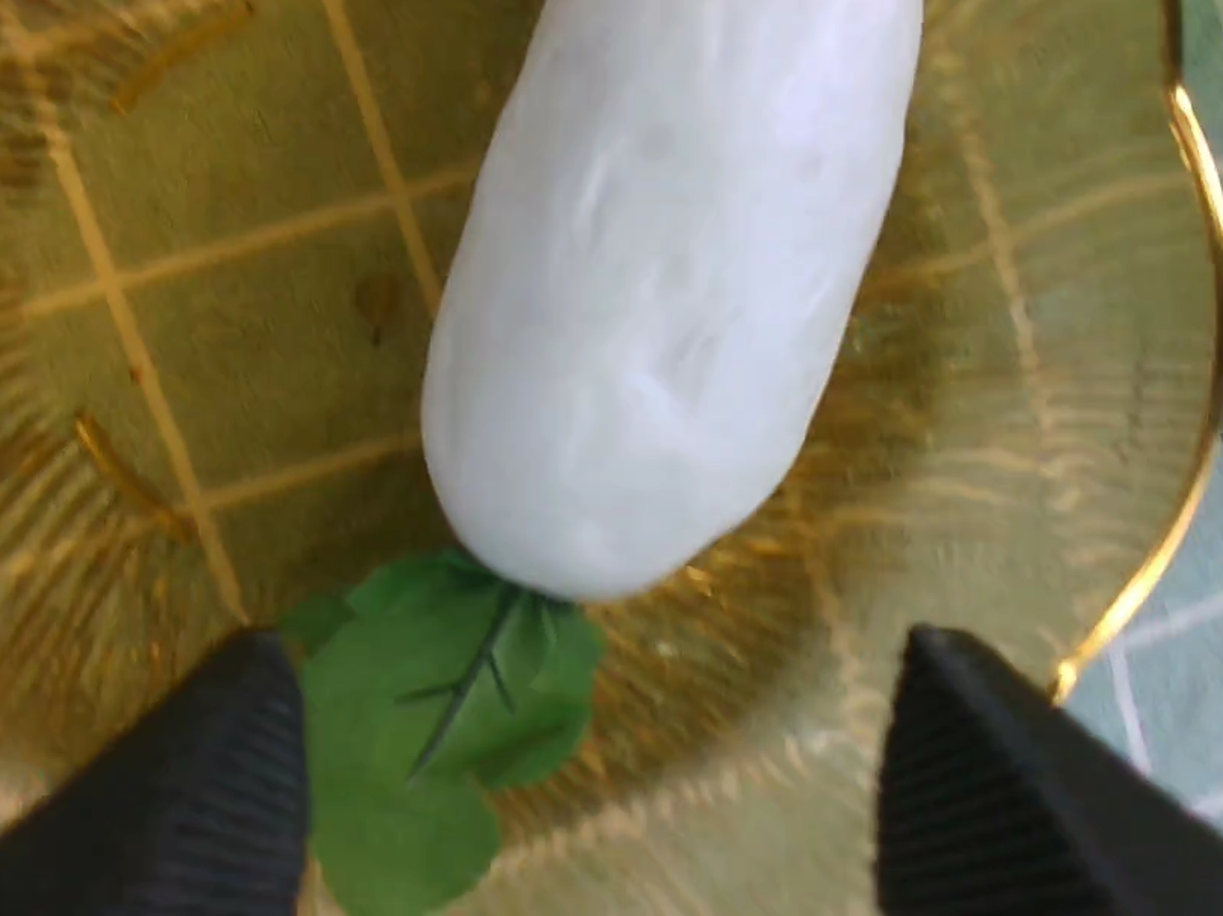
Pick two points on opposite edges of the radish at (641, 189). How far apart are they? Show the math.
True size ~ 5.4 cm
Edge pixels: (492, 140), (865, 264)
Size in the image = sqrt((865 - 492)**2 + (264 - 140)**2) = 393 px
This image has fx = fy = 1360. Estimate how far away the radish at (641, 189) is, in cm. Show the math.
Distance = focal length * true size / size in the image = 1360 * 5.4 / 393 = 18.7 cm
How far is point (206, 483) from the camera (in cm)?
22.3
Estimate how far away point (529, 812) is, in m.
0.23
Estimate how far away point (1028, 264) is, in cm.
22.3
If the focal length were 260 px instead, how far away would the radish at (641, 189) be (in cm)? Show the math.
Distance = focal length * true size / size in the image = 260 * 5.4 / 393 = 3.6 cm
